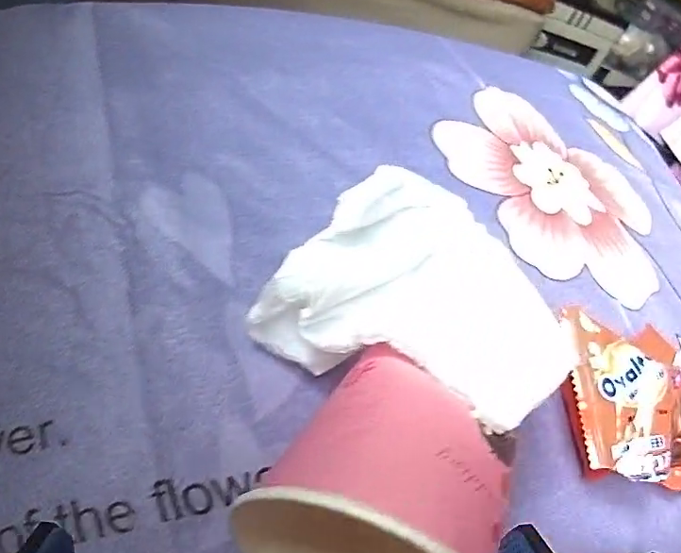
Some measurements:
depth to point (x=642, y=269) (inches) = 12.6
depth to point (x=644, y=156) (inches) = 16.8
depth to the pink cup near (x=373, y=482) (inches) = 4.7
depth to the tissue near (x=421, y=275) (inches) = 7.3
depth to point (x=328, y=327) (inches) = 7.2
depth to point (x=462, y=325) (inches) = 6.7
